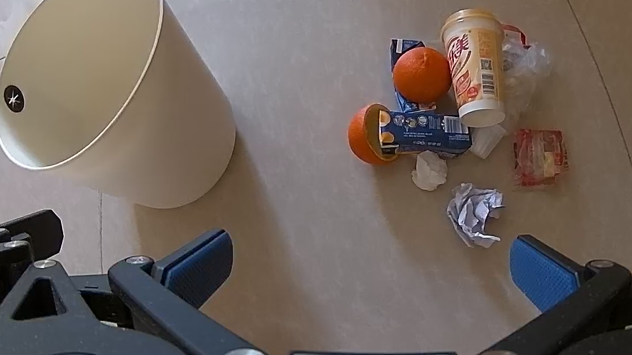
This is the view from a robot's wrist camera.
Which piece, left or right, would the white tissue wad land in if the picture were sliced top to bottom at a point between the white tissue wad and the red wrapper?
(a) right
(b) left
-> b
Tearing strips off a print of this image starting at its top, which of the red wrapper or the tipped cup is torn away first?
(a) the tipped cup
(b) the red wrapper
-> a
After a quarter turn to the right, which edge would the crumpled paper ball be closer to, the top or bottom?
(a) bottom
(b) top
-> a
